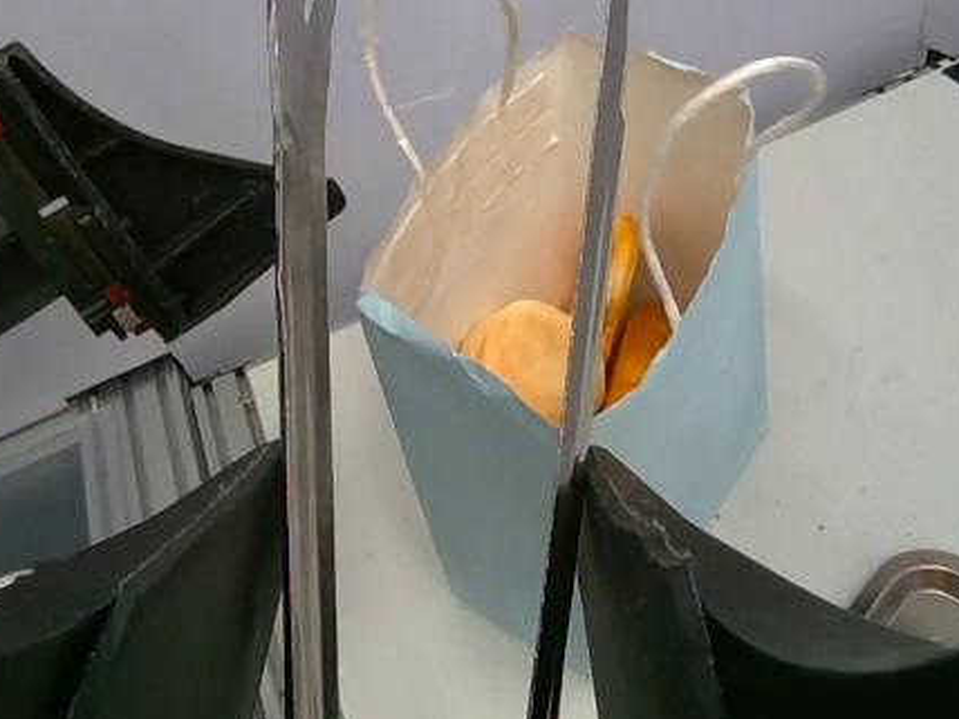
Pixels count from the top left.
[request] How far apart are the jaw tips and the silver metal tray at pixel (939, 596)? Reply in plain English.
[reply] Estimated at 443 millimetres.
[request] For alignment with the orange pastry at pixel (644, 328), what lateral step should the arm take? Reply in plain English.
[reply] 107 millimetres right to line up with the orange pastry at pixel (644, 328).
[request] How far away from the viewer does the orange pastry at pixel (644, 328) sit? Reply in plain English.
[reply] About 516 millimetres from the camera.
